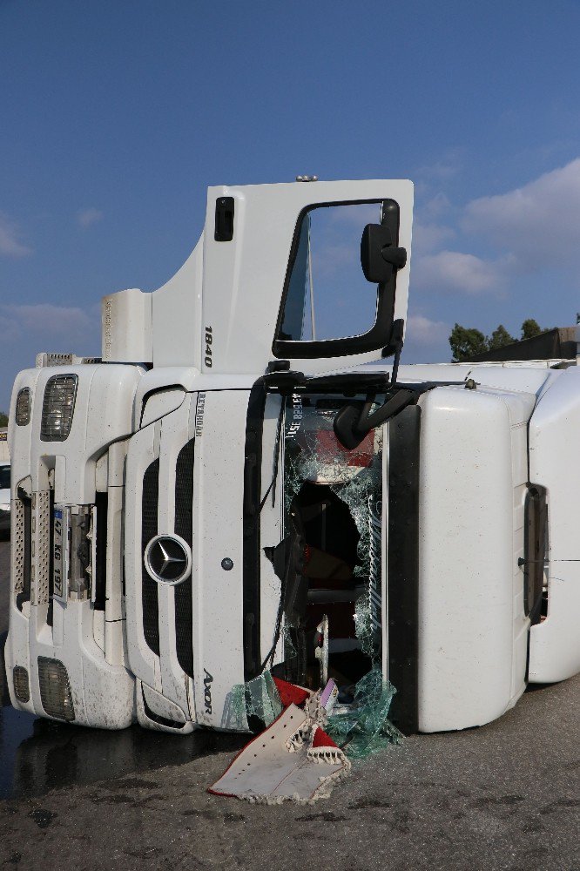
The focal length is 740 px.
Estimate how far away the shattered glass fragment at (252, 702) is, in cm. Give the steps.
Opposite edges: (222, 720), (278, 693)
True span ≈ 27.1 cm
Span in the image = √((278 − 222)² + (720 − 693)²) = 62 px
Depth = focal length × true span ÷ span in the image = 740 × 27.1 ÷ 62 = 323.5 cm
